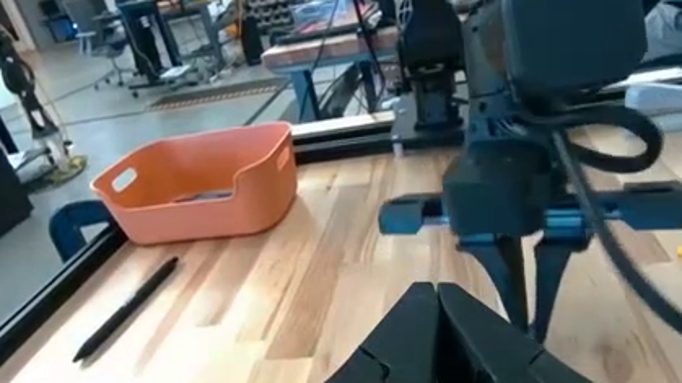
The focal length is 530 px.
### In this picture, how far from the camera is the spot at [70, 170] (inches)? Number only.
153.7

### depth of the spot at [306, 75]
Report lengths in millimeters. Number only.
1739

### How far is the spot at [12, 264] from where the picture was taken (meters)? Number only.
2.770

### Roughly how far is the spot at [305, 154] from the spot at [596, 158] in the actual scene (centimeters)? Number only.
51.7

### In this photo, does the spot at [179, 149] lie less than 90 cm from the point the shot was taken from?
Yes

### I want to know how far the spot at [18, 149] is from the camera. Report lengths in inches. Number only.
156.4

